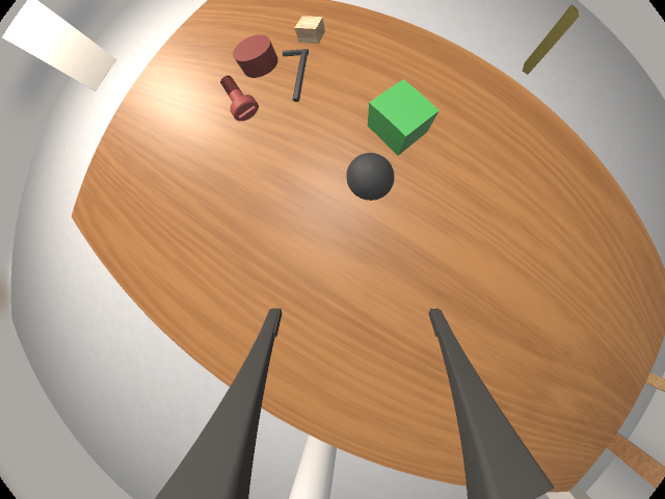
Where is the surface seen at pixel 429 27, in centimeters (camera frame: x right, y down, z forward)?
(63.4, -144.8, 109.3)

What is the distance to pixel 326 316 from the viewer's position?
23.8 cm

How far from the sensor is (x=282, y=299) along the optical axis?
9.56 inches

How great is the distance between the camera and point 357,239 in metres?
0.237

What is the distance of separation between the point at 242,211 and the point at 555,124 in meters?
0.418

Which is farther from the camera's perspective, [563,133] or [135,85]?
[135,85]

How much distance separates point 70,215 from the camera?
136.0 cm

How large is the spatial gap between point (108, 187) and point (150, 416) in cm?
196.5

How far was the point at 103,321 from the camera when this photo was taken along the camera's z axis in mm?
1288

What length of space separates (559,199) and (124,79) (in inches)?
112.70

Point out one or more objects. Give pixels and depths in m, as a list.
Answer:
- hex key [300,70]: 0.238 m
- cylinder [256,56]: 0.215 m
- ball [370,176]: 0.194 m
- bolt [242,103]: 0.220 m
- cube [400,116]: 0.189 m

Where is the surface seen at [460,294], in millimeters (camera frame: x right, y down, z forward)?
(129, 45, 226)

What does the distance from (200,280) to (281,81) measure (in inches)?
9.82

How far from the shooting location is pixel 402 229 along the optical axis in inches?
9.16

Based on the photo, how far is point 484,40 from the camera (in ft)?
3.460

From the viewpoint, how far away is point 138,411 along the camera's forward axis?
4.119ft

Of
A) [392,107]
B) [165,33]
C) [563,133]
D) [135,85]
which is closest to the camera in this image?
[392,107]

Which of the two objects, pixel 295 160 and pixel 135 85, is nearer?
pixel 295 160
